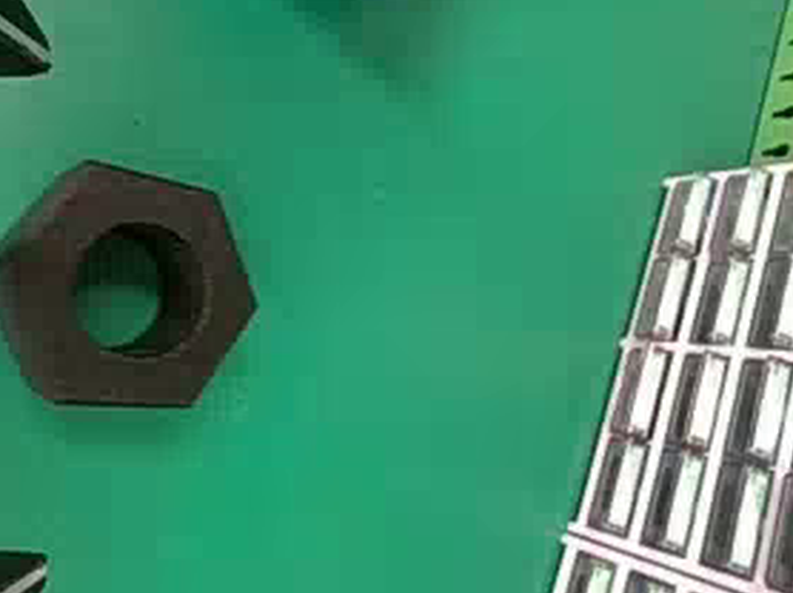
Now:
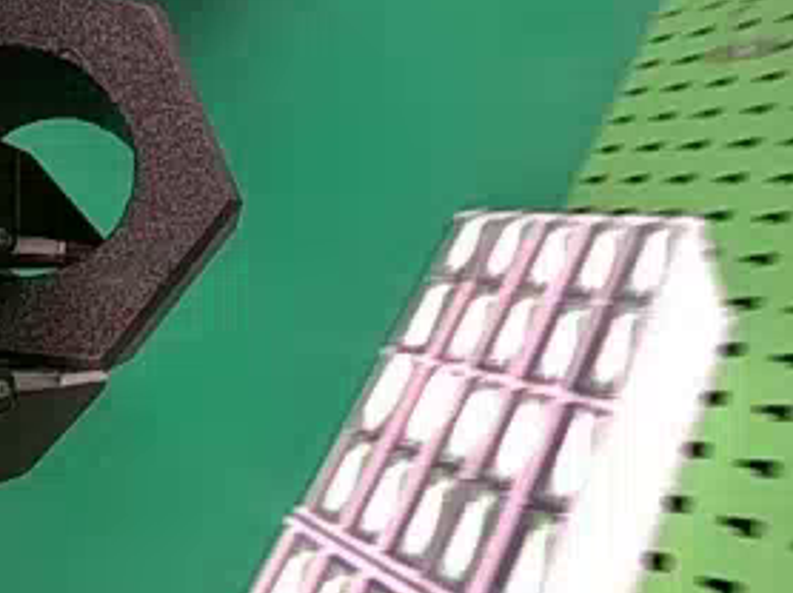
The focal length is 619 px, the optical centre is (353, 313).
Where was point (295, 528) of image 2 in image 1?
[575, 547]
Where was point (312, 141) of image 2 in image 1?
[537, 137]
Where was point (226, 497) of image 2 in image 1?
[511, 527]
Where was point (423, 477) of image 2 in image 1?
[725, 477]
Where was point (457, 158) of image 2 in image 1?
[658, 121]
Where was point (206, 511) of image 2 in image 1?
[497, 545]
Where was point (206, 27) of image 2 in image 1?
[437, 39]
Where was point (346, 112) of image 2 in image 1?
[562, 98]
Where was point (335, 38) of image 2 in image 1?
[543, 21]
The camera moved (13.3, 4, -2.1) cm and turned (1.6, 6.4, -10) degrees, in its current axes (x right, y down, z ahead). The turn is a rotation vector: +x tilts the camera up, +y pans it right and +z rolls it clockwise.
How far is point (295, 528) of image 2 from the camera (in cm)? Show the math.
In image 1: (575, 547)
Lens distortion: small
Without the rotation = (575, 547) rotated by (-1.6, -6.4, 10) degrees = (458, 588)
Shift in x = 458 - 295 = 163 px
Pixels from centre = 458 - 353 = 105 px
Depth = (focal length * move right - pixels from centre * move ahead) / shift = (619 * 13.3 - 105 * (-2.1)) / 163 = (8232.7 - (-220.5)) / 163 = 8453.2 / 163 = 51.9 cm
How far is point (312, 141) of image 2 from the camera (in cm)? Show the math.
In image 1: (537, 137)
Lens distortion: small
Without the rotation = (537, 137) rotated by (-1.6, -6.4, 10) degrees = (488, 188)
Shift in x = 488 - 312 = 176 px
Pixels from centre = 488 - 353 = 135 px
Depth = (focal length * move right - pixels from centre * move ahead) / shift = (619 * 13.3 - 135 * (-2.1)) / 176 = (8232.7 - (-283.5)) / 176 = 8516.2 / 176 = 48.4 cm
